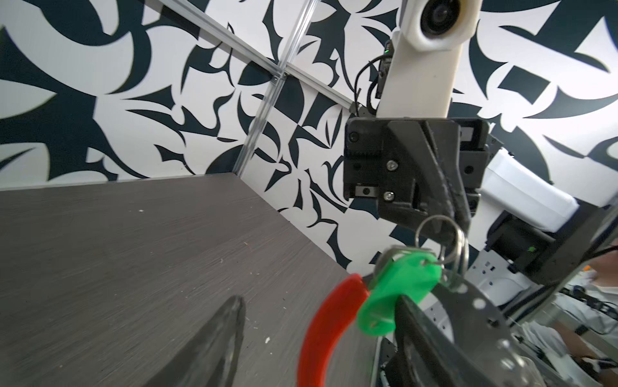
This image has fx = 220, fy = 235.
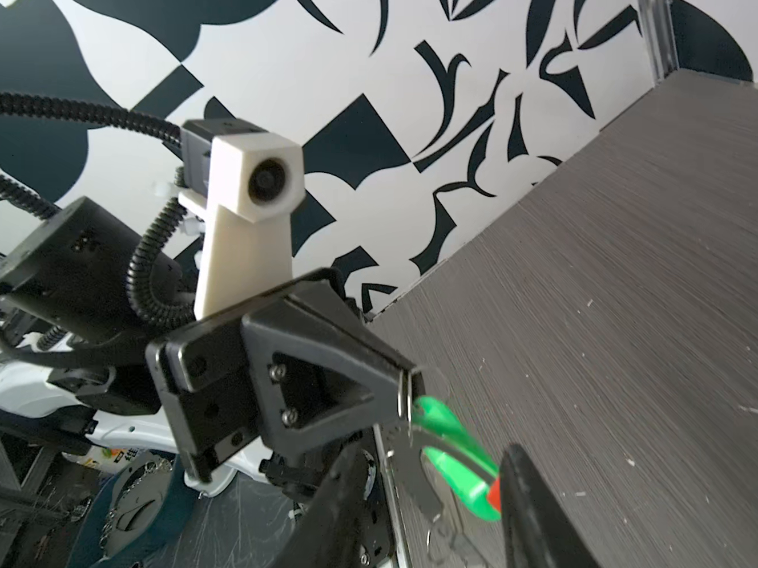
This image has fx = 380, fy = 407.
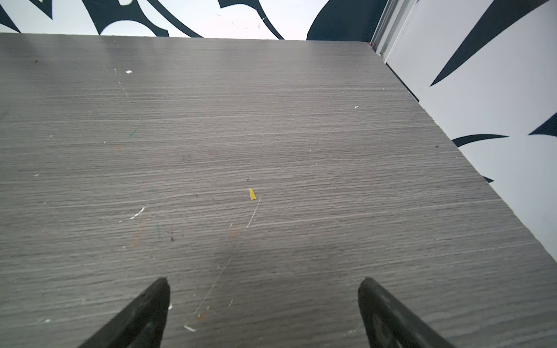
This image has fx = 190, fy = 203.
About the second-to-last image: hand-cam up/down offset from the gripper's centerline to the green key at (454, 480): 50 mm down
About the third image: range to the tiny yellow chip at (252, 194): 175 mm
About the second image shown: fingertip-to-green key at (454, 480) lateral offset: 9 mm right
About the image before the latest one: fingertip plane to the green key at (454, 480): 28 mm
